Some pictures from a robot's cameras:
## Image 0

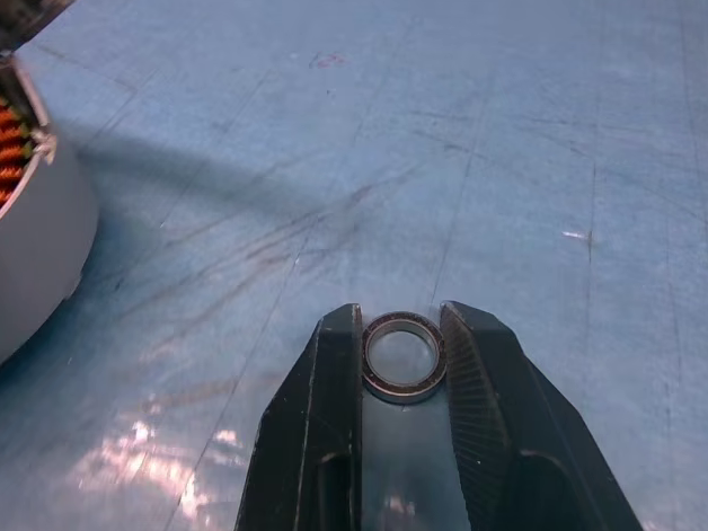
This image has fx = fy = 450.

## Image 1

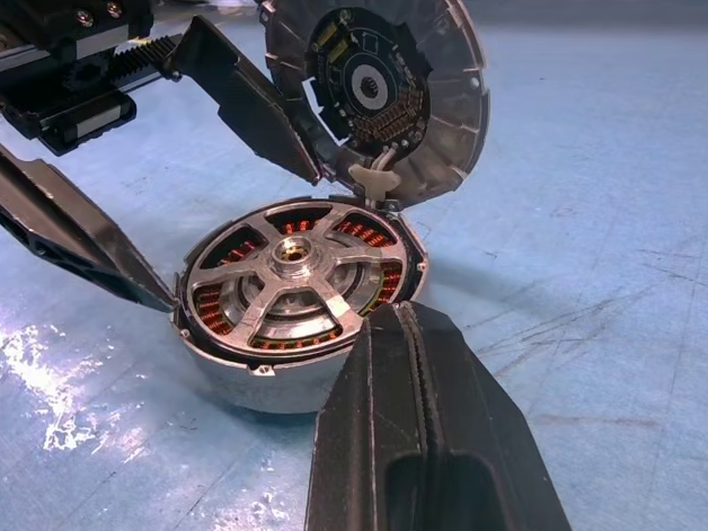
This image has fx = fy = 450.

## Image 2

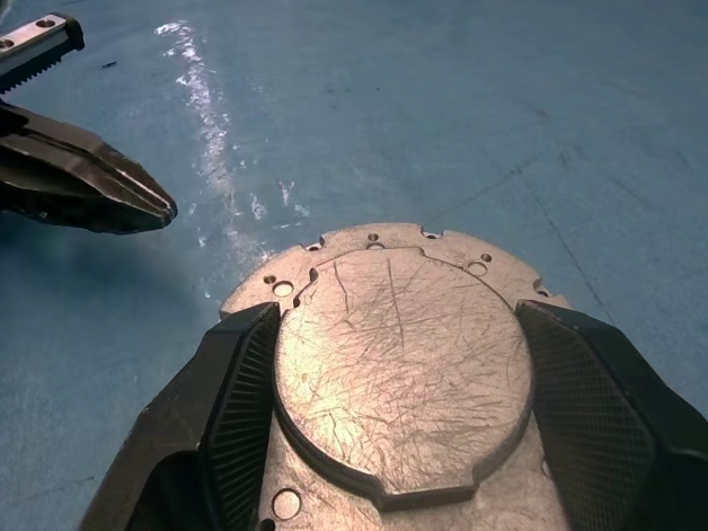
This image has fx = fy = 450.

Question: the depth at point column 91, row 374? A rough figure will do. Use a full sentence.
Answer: From where the picture was taken, point column 91, row 374 is about 14 cm away.

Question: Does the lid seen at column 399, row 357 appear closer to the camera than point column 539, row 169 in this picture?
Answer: yes

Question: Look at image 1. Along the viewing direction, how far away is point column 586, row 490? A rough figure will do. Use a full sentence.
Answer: Point column 586, row 490 sits 13 cm from the camera.

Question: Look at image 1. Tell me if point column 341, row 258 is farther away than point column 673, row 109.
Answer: no

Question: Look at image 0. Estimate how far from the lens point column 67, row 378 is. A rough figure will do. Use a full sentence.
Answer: Point column 67, row 378 sits 10 cm from the camera.

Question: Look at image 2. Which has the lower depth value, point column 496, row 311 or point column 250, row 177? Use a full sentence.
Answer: The nearer to the camera, of point column 496, row 311 and point column 250, row 177, is point column 496, row 311.

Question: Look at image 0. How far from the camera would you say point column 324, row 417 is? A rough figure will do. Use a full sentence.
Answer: Seen from the camera, point column 324, row 417 lies at a depth of 7 cm.

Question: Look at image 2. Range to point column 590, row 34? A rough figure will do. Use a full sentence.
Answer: The distance from the camera to point column 590, row 34 is 30 cm.

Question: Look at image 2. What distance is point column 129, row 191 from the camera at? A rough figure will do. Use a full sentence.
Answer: The range from the camera to point column 129, row 191 is 14 cm.

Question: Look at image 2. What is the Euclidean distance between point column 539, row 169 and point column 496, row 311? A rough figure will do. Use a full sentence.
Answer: Between point column 539, row 169 and point column 496, row 311, the distance is 13 cm.

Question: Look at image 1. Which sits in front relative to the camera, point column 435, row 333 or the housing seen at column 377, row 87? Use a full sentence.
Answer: From the camera's viewpoint, the closer of point column 435, row 333 and the housing seen at column 377, row 87 is point column 435, row 333.

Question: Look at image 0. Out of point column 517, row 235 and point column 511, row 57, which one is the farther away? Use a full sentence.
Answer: Of point column 517, row 235 and point column 511, row 57, the camera is farther from point column 511, row 57.

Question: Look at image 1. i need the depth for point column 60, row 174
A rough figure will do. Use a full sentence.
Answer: Looking through the camera, point column 60, row 174 is about 13 cm away.

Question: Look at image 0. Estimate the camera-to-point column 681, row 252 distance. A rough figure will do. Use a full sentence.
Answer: The z-distance from the camera to point column 681, row 252 is 13 cm.

